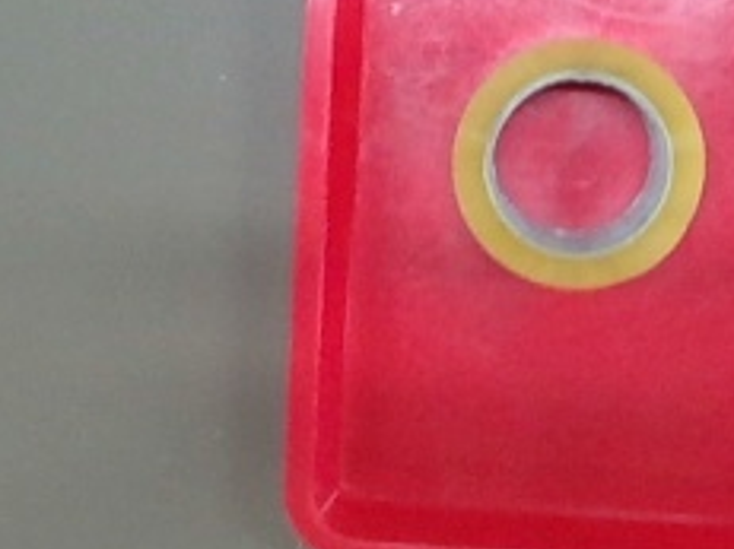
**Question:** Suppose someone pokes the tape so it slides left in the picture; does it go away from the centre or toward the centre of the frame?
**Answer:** toward the centre

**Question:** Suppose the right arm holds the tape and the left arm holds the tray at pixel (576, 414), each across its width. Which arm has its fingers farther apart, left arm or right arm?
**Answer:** left arm

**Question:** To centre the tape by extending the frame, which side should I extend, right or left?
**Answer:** right

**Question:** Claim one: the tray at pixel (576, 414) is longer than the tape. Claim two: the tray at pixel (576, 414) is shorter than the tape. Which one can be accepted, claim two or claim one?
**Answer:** claim one

